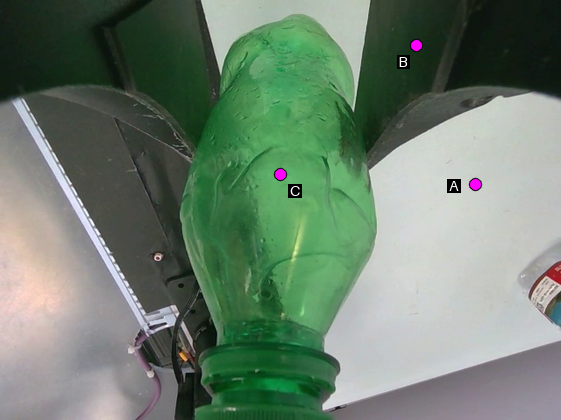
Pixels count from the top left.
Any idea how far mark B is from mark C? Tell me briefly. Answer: Roughly 1.7 in.
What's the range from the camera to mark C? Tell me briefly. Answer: The depth is 3.5 in.
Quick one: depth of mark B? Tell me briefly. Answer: Close to 2.9 in.
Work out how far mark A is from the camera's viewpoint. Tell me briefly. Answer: Depth: 14.9 in.
